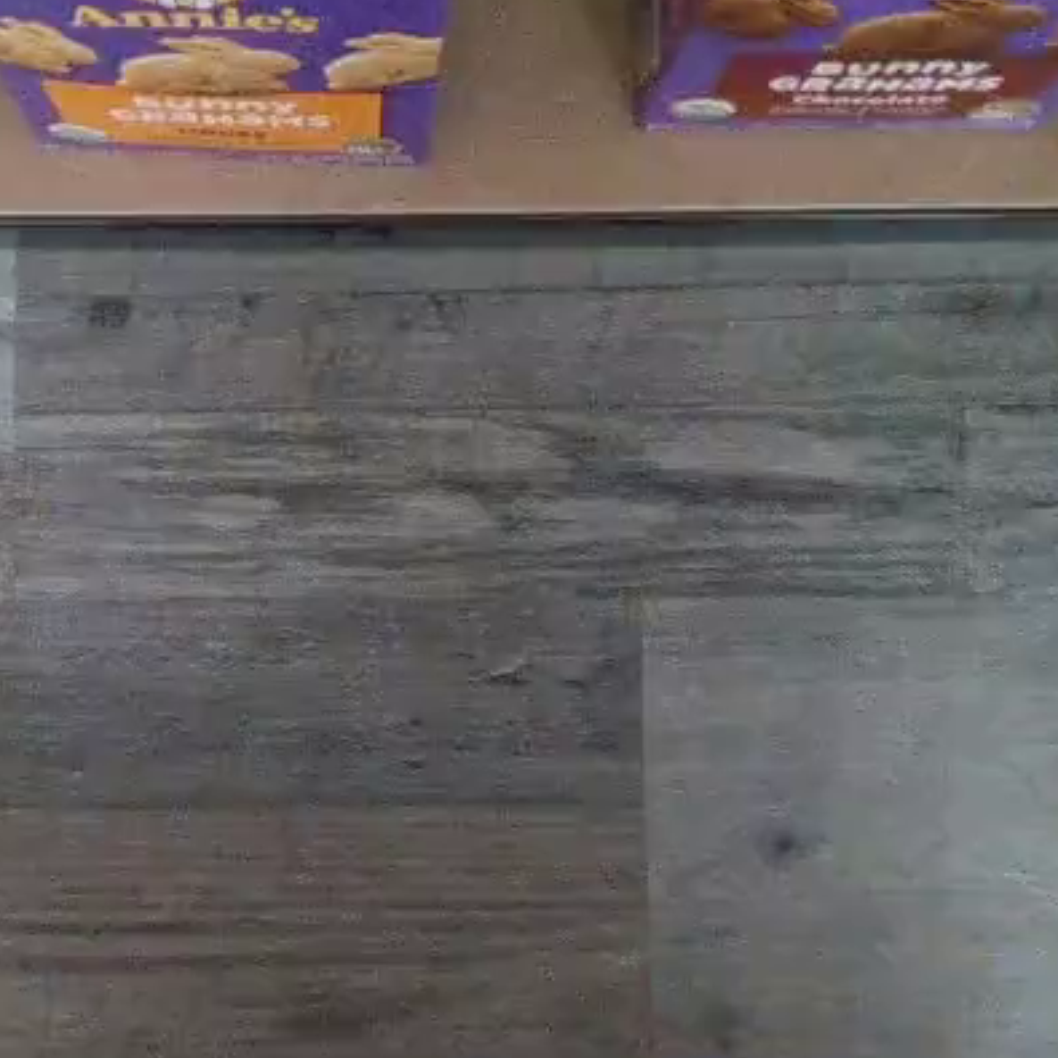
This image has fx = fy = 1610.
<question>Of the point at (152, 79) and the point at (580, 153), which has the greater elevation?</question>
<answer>The point at (152, 79)</answer>
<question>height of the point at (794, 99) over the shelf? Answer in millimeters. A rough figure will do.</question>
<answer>~39 mm</answer>
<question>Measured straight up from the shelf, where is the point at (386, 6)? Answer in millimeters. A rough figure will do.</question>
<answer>~155 mm</answer>
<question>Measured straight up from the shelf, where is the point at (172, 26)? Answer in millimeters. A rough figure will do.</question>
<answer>~141 mm</answer>
